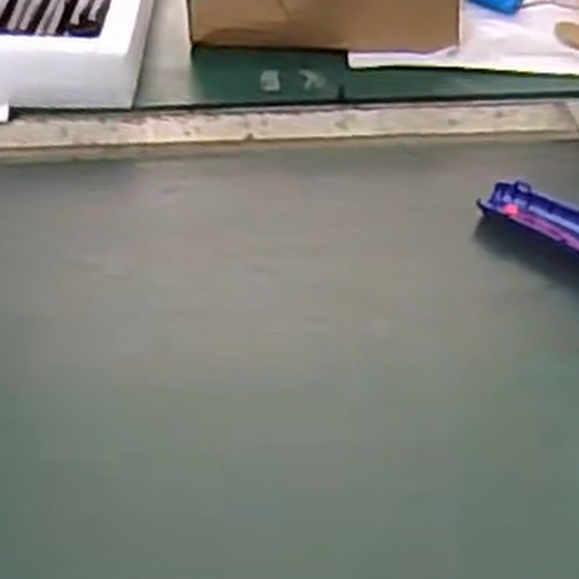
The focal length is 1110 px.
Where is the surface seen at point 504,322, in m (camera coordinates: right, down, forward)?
(0.121, 0.019, 0.625)

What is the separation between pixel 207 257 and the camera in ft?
2.08

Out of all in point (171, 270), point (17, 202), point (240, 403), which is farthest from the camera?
point (17, 202)

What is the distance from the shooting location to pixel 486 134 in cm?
75.7

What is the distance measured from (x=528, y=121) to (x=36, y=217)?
0.34m

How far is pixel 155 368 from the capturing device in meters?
0.56

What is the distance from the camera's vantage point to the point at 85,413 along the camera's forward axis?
54.6cm

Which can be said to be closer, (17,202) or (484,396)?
(484,396)

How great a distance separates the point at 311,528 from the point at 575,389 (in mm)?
166

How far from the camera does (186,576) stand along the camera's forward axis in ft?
1.73

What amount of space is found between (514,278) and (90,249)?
0.815 feet

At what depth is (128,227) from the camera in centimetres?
66.4

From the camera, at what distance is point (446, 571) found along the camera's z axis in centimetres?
53.4

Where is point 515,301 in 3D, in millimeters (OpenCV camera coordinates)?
(131, 7, 638)

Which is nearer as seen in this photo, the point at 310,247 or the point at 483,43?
the point at 310,247

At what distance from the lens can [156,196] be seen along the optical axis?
68.9 cm

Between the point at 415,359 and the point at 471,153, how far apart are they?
20.7 cm

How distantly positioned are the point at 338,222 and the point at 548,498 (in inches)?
8.13

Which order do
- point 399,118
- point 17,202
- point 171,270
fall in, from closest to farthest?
1. point 171,270
2. point 17,202
3. point 399,118

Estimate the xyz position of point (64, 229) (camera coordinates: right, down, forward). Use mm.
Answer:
(-132, -36, 664)

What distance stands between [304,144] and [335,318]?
0.583ft

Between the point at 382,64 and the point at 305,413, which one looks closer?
the point at 305,413

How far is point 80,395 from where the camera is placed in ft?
1.81
